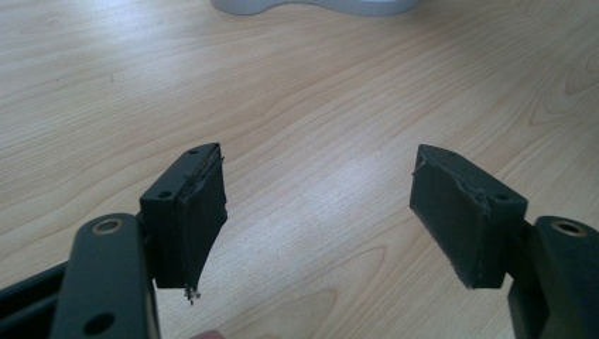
Q1. How far off is the point at (572,75) from whoever took this picture?
A. 0.300 meters
B. 0.188 meters
A1. A

Q2. For the point at (400,106) and the point at (78,187), whose distance to the camera is larger?
A. the point at (78,187)
B. the point at (400,106)
A2. B

Q3. Order the point at (54,283) and the point at (567,99) by distance to the camera: which is closest?
A. the point at (54,283)
B. the point at (567,99)
A3. A

Q4. Now find how far the point at (78,187) is from the point at (257,43).
A. 0.722 meters
B. 0.178 meters
C. 0.284 meters
D. 0.452 meters
A4. B

